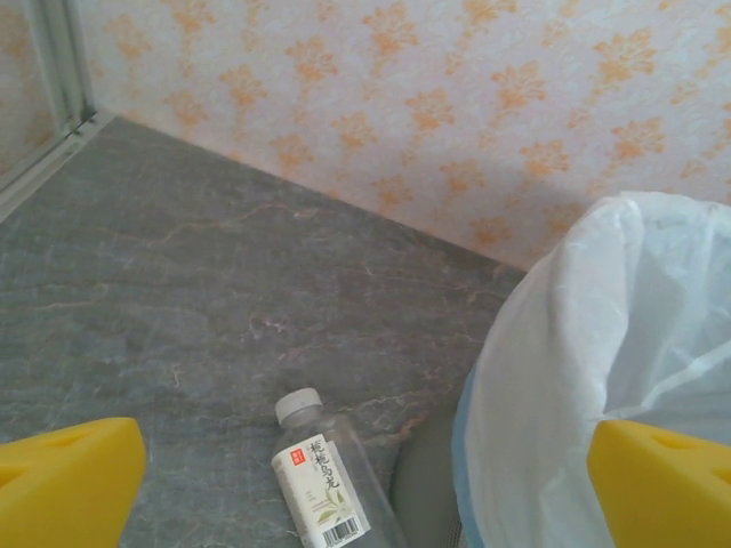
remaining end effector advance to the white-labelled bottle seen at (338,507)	158 mm
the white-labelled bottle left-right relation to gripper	Left
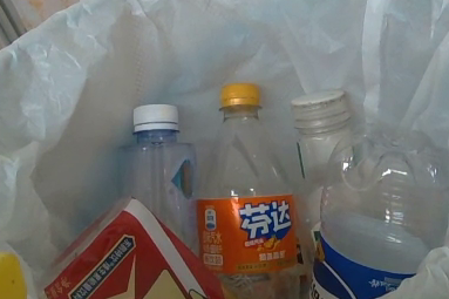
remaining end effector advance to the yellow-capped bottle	179 mm
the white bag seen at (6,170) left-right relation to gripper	Left
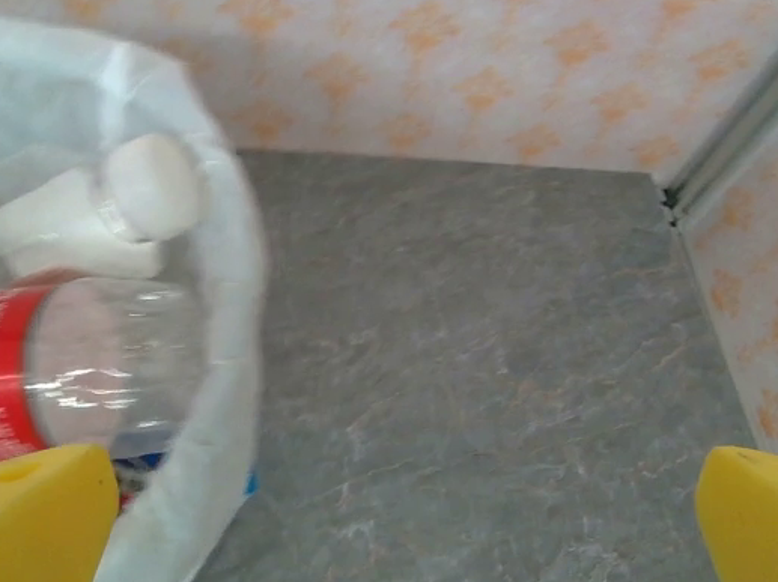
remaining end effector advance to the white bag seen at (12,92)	197 mm
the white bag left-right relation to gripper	Left
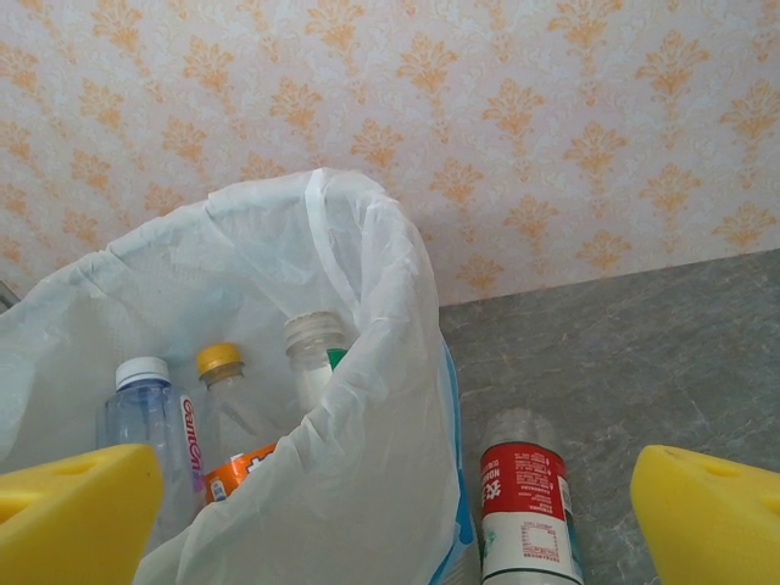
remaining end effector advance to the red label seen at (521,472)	174 mm
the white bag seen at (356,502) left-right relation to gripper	Left
